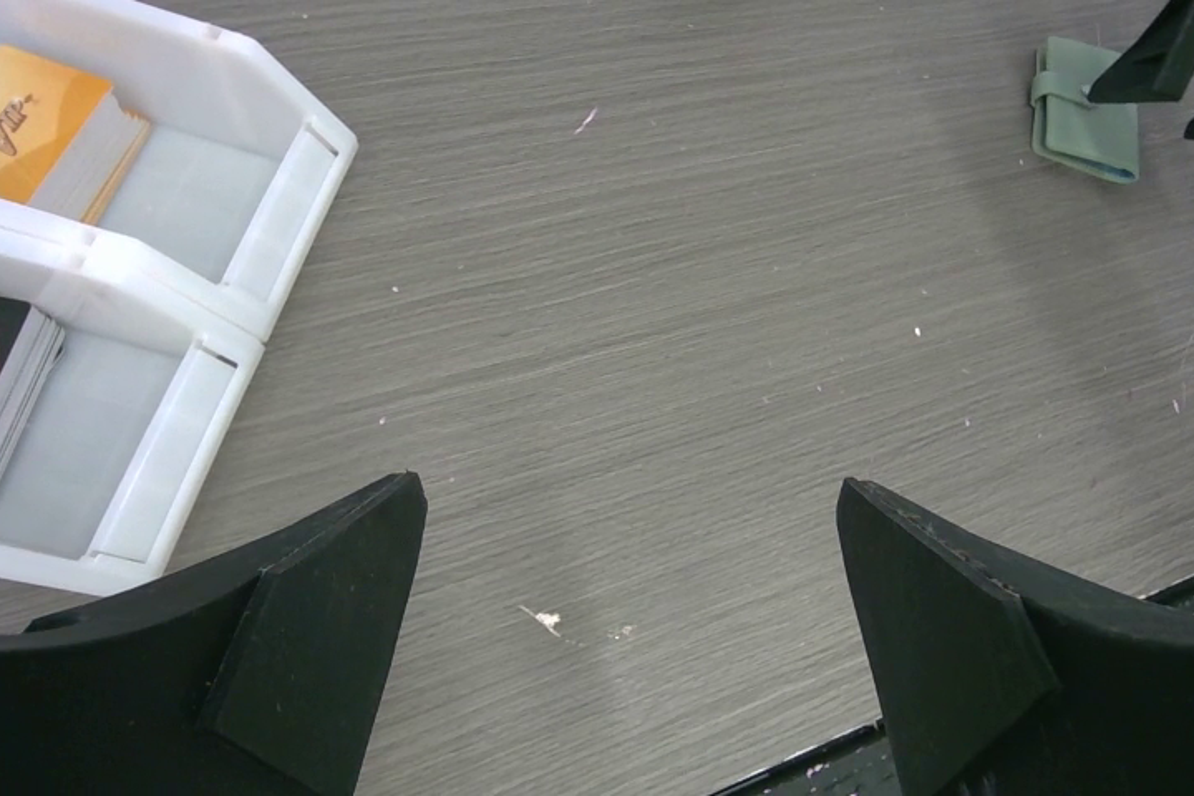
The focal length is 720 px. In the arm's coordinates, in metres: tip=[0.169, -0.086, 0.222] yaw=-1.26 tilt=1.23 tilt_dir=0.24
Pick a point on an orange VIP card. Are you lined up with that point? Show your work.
Orange VIP card: pixel (19, 108)
Where the gripper would land if lowered vertically: (544, 585)
Gap right in the image ≈ -0.257 m
Gap up in the image ≈ 0.205 m
Image right, in the arm's axes = (cos(yaw), sin(yaw)) = (cos(-1.26), sin(-1.26)) = (0.306, -0.952)
Image up, in the arm's axes = (-sin(yaw), cos(yaw)) = (0.952, 0.306)
Move = gap right × image right + gap up × image up = -0.257 × (0.306, -0.952) + 0.205 × (0.952, 0.306) = (0.117, 0.307) m
New position = tip + move = (0.169, -0.086) + (0.117, 0.307) = (0.286, 0.221) m
Length of the move = √(0.117² + 0.307²) = 0.329 m
Lined up (within 0.02 m)? 0.329 ≥ 0.02, so no
